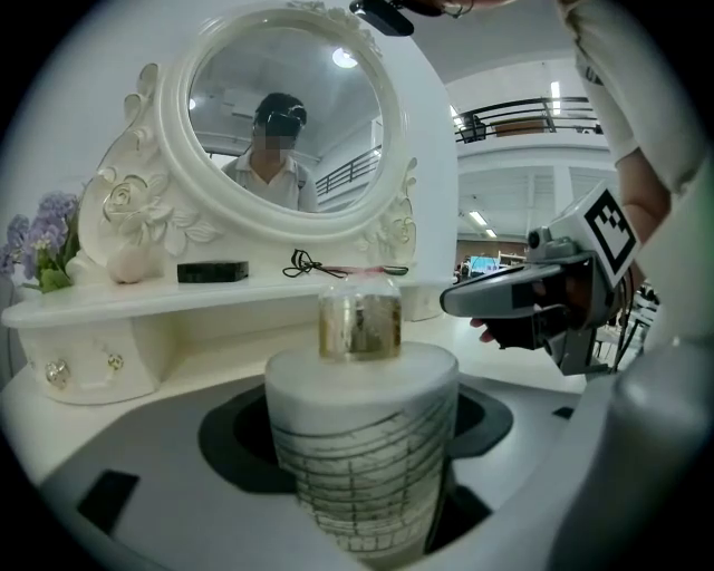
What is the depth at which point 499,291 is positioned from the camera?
4.38 inches

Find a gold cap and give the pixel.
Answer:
(359, 323)

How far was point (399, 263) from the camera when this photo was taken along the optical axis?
42.8 centimetres

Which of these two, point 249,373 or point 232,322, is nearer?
point 249,373

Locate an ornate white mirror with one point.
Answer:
(278, 113)

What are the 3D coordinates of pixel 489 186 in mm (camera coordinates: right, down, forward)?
(2384, -1823, 2356)

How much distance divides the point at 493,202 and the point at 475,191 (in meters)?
0.75

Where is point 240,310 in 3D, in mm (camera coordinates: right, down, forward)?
(-157, 32, 197)

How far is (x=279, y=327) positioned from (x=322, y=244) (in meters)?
0.15

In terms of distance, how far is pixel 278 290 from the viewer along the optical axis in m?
0.14

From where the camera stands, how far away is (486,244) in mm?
5372

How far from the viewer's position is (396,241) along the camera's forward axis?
39.9cm

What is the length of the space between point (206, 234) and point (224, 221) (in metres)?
0.03

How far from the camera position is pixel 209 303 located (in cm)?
10.0

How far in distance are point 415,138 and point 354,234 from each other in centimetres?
41.1

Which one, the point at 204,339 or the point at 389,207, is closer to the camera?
the point at 204,339

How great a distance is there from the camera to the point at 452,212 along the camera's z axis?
0.70 m

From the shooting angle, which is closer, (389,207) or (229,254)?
(229,254)

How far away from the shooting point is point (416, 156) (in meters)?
0.42
